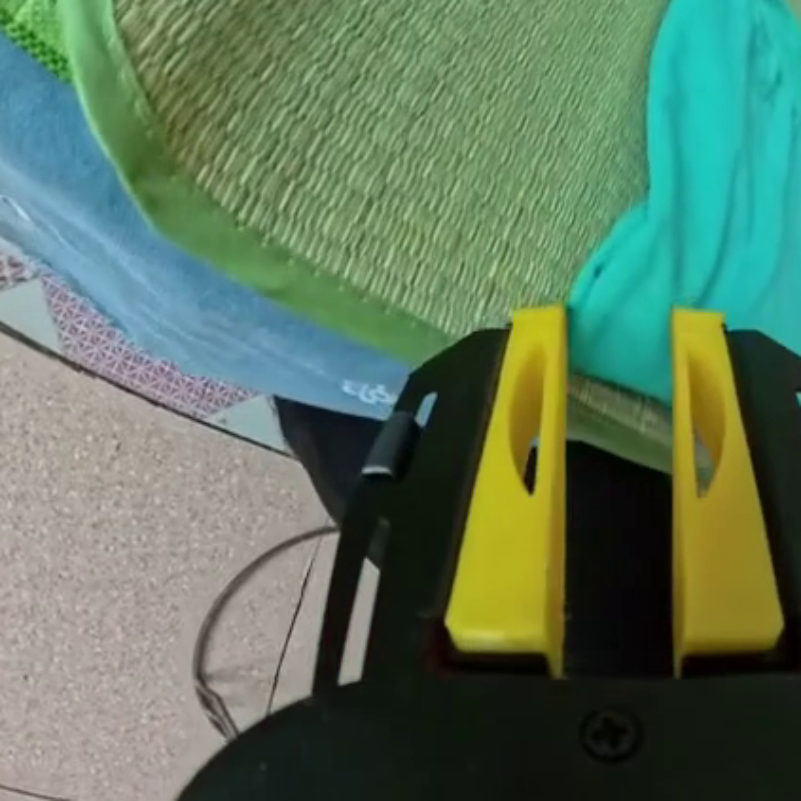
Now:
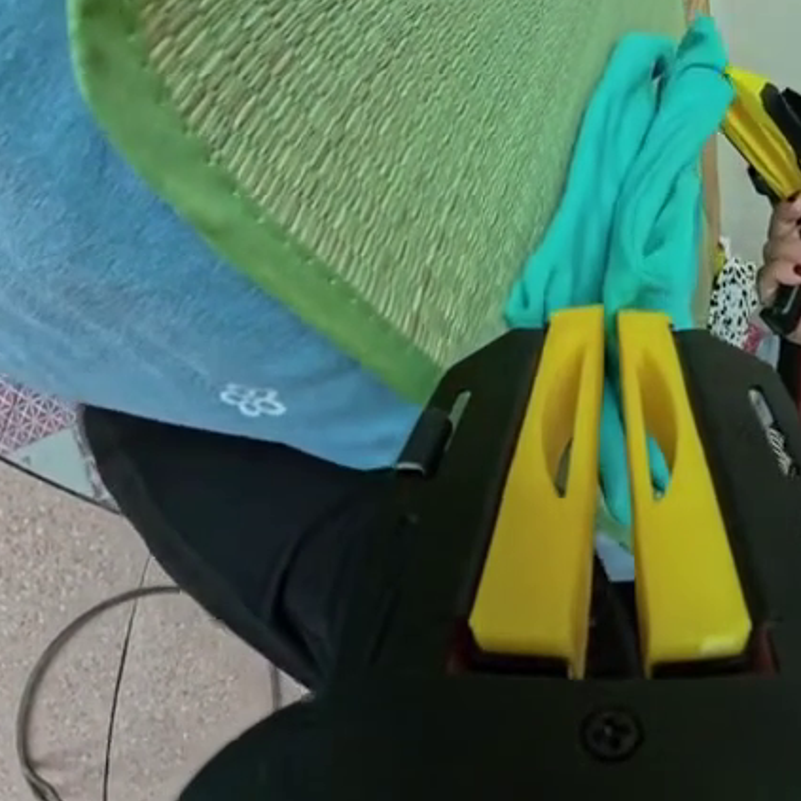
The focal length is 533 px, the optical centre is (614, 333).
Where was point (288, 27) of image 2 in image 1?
[314, 115]
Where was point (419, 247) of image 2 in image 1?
[479, 263]
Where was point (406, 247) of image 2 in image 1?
[463, 267]
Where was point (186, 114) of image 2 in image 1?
[236, 213]
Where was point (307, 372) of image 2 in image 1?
[392, 375]
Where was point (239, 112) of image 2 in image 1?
[282, 198]
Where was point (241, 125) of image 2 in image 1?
[285, 208]
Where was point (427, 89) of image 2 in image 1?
[474, 120]
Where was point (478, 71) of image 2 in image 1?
[537, 83]
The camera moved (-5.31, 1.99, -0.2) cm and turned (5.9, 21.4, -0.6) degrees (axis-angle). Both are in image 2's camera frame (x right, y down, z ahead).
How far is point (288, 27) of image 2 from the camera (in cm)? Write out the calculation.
In image 1: (314, 115)
Lens distortion: too large to triangulate
Depth ≈ 9.9 cm
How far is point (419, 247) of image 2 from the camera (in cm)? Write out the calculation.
In image 1: (479, 263)
Lens distortion: too large to triangulate
Depth ≈ 16.4 cm
